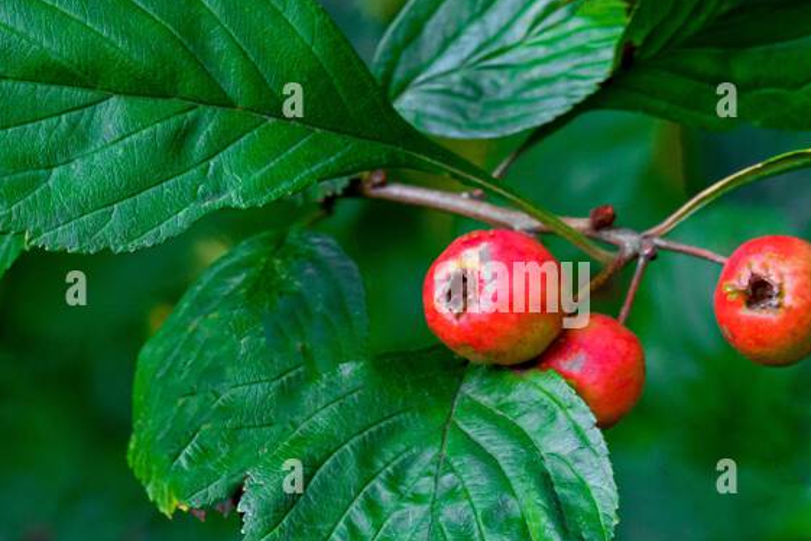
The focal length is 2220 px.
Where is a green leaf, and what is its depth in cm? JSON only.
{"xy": [112, 80], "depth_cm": 22.2}
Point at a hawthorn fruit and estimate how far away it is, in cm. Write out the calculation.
Pixel: (493, 297)
Opposite edges: (428, 274), (563, 318)
Apparent span = √((563 − 428)² + (318 − 274)²) = 142 px
Physical span ≈ 1.4 cm
Depth = focal length × physical span ÷ apparent span = 2220 × 1.4 ÷ 142 = 21.9 cm
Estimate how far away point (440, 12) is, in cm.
26.1
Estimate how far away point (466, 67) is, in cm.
25.8
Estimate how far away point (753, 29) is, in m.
0.24
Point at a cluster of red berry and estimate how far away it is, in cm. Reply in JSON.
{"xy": [603, 346], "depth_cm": 22.5}
